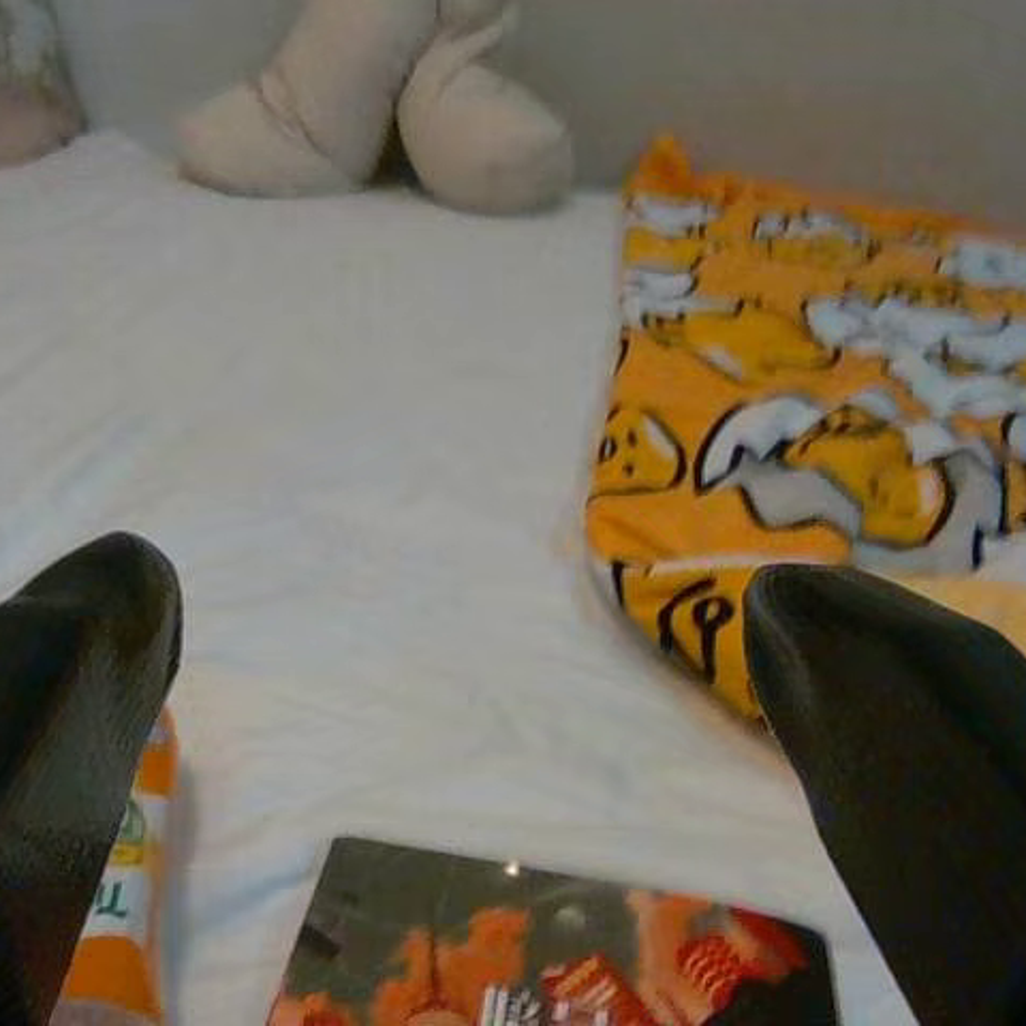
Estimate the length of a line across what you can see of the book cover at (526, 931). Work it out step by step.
Actual span ~ 14.1 cm
Edge pixels: (300, 931), (815, 931)
Span in the image = 815 - 300 = 515 px
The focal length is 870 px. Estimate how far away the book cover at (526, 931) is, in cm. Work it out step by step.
Depth = focal length * actual span / span in the image = 870 * 14.1 / 515 = 23.8 cm
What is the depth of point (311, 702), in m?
0.330
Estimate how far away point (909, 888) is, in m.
0.074
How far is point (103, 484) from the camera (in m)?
0.453
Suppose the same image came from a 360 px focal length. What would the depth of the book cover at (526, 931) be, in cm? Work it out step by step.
Depth = focal length * actual span / span in the image = 360 * 14.1 / 515 = 9.9 cm
